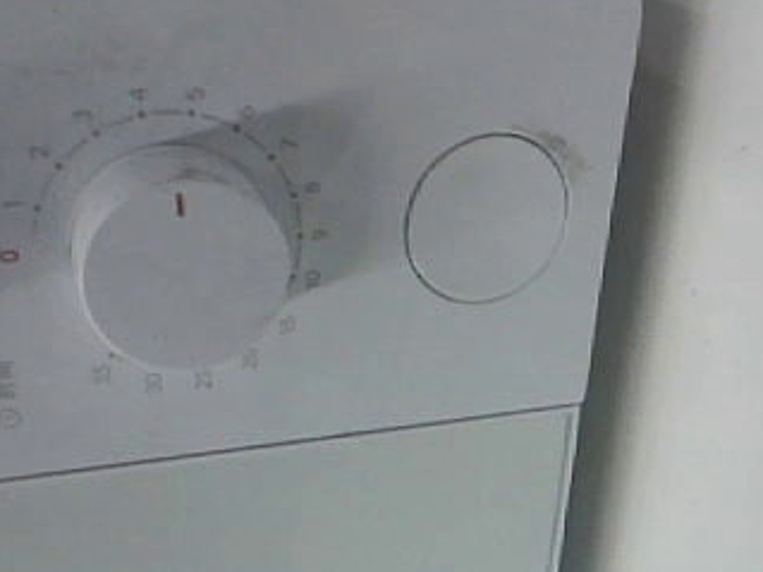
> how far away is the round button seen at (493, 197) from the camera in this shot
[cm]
23.6 cm
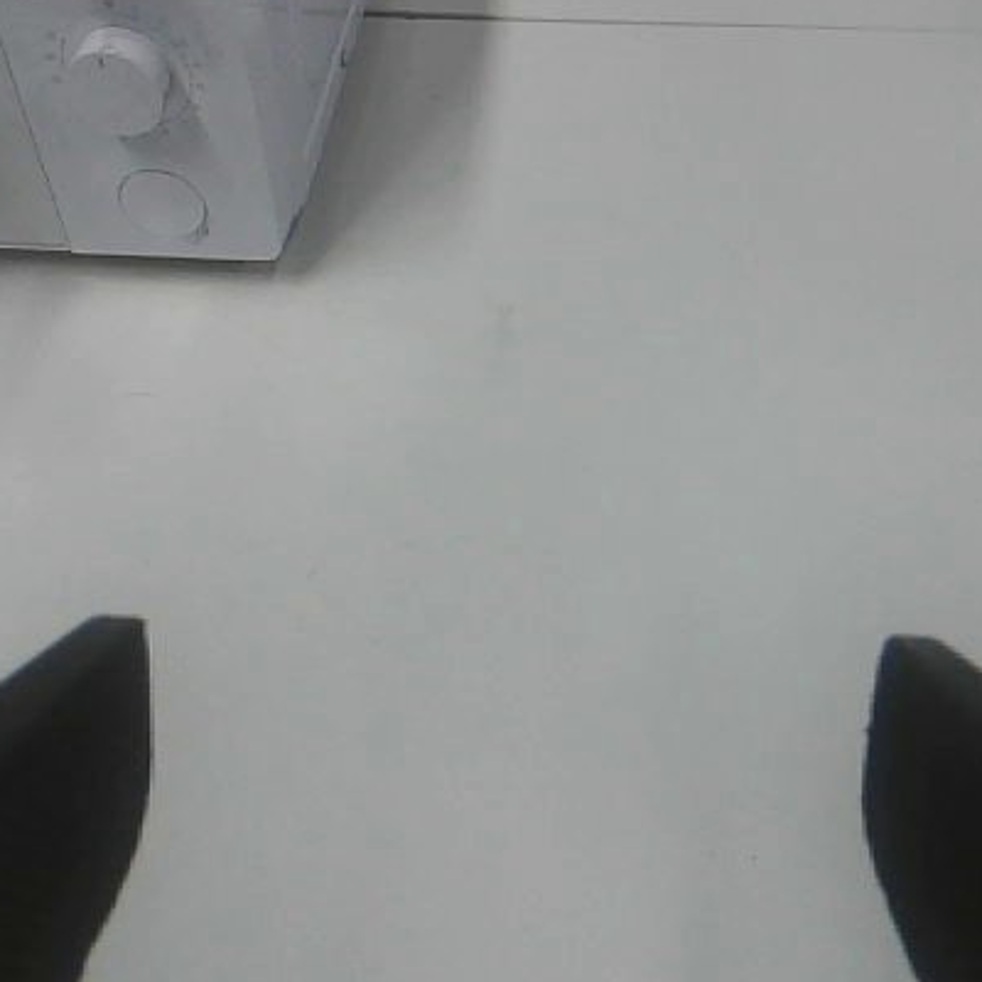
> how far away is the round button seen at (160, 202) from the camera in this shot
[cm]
51.1 cm
